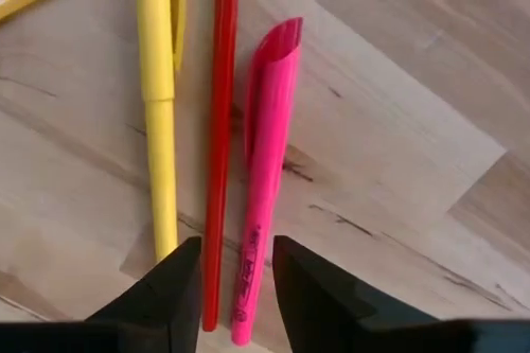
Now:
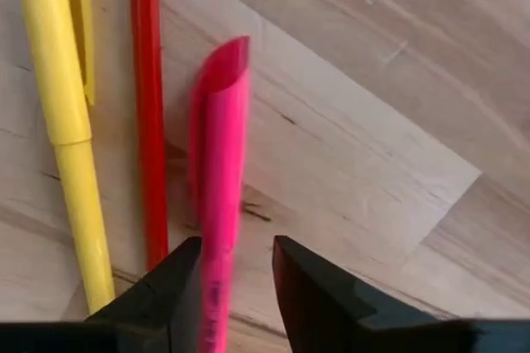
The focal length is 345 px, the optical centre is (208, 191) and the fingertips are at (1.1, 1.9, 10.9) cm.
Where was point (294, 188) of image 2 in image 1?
[335, 153]
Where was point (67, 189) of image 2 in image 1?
[150, 140]
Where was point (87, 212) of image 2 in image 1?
[163, 163]
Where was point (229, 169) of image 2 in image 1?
[276, 131]
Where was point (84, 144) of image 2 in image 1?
[167, 102]
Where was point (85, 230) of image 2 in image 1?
[160, 180]
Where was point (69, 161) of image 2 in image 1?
[154, 115]
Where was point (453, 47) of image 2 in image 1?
[484, 35]
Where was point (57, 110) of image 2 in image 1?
[152, 72]
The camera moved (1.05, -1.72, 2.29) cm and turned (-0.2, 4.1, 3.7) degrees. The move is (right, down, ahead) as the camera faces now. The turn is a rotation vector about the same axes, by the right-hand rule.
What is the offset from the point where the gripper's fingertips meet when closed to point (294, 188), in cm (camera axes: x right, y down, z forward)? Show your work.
In image 1: (335, 153)
Lens distortion: small
With the camera's turn undone = (335, 153) rotated by (0.2, -4.1, -3.7) degrees = (305, 146)
Parallax in y = 146 - 188 = -42 px
Pixels from centre = 146 - 191 = -45 px
Depth = (focal length * move down - pixels from centre * move ahead) / parallax = (345 * (-1.72) - (-45) * 2.29) / (-42) = (-593.4 - (-103.05)) / (-42) = -490.35 / (-42) = 11.7 cm
Right of the camera = (x - centre x) * depth / focal length = (294 - 208) * 11.7 / 345 = 2.9 cm
Down from the camera = (y - centre y) * depth / focal length = (188 - 191) * 11.7 / 345 = -0.1 cm
From the fingertips = (right, down, depth) - fingertips = (2.9, -0.1, 11.7) - (1.1, 1.9, 10.9) = (1.8, -2.0, 0.8) cm
Between the fingers? maybe
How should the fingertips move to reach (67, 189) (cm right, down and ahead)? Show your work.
In image 1: (150, 140)
Lens distortion: small
With the camera's turn undone = (150, 140) rotated by (0.2, -4.1, -3.7) degrees = (121, 143)
Parallax in x = 121 - 67 = 54 px
Pixels from centre = 121 - 208 = -87 px
Depth = (focal length * move right - pixels from centre * move ahead) / parallax = (345 * 1.05 - (-87) * 2.29) / 54 = (362.25 - (-199.23)) / 54 = 561.48 / 54 = 10.4 cm
Right of the camera = (x - centre x) * depth / focal length = (67 - 208) * 10.4 / 345 = -4.3 cm
Down from the camera = (y - centre y) * depth / focal length = (189 - 191) * 10.4 / 345 = -0.1 cm
From the fingertips = (right, down, depth) - fingertips = (-4.3, -0.1, 10.4) - (1.1, 1.9, 10.9) = (-5.4, -2.0, -0.5) cm
Between the fingers? no
